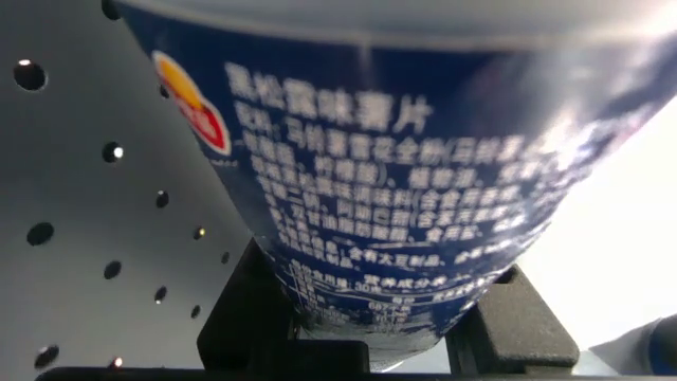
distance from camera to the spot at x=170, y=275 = 4.8 inches
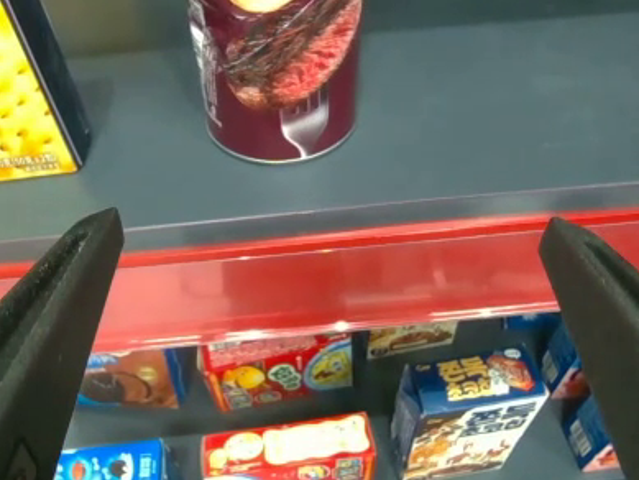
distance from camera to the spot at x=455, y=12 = 11.8 inches
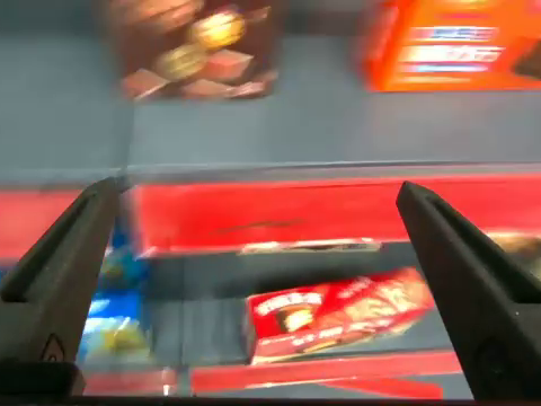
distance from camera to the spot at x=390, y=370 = 21.8 inches
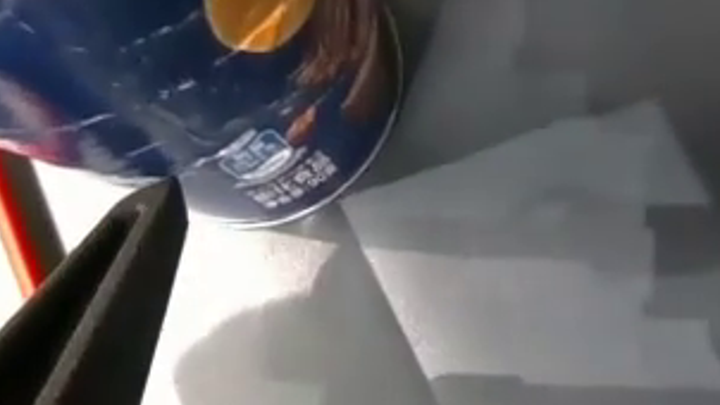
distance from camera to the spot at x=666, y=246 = 6.6 inches
